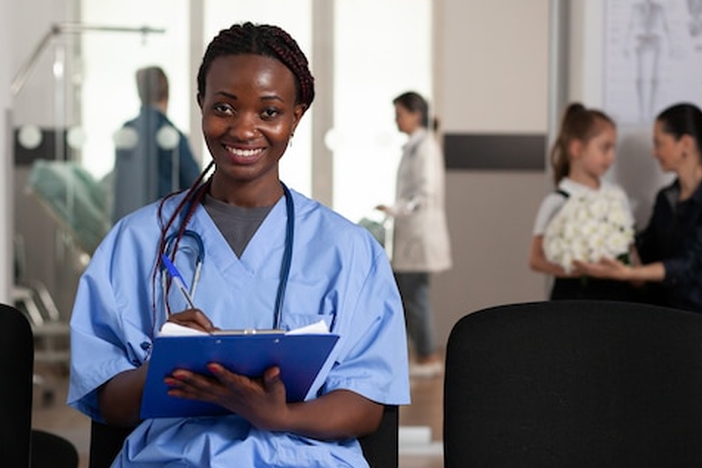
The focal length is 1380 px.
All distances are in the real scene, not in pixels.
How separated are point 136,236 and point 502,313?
602 mm

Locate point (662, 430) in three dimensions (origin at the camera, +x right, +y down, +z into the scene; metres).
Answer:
(0.50, 0.31, 2.18)

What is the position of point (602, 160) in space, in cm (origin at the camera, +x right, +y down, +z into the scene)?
(83, -24, 453)

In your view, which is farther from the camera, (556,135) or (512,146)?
(512,146)

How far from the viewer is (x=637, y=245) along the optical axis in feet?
15.5

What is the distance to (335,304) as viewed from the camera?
202 cm

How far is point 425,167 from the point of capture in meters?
5.25

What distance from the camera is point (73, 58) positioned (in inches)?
205

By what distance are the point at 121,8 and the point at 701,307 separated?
239 cm

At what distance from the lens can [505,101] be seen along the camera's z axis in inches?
307

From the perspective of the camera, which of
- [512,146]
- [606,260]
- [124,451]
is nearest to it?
[124,451]

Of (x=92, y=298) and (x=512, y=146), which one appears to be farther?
(x=512, y=146)

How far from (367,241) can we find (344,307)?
137 millimetres

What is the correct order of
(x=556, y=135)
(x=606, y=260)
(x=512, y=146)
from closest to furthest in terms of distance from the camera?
(x=606, y=260), (x=556, y=135), (x=512, y=146)

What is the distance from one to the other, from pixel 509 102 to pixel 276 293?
5.93 m

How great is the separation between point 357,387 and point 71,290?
348 cm

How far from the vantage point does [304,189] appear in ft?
16.9

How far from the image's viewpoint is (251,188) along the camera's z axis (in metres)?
2.08

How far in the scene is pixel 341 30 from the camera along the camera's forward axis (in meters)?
5.15

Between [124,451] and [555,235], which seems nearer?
[124,451]

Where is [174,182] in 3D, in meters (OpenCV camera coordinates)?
(-0.65, -0.19, 5.13)

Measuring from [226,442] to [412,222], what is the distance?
11.2 ft

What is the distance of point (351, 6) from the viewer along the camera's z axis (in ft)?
16.9
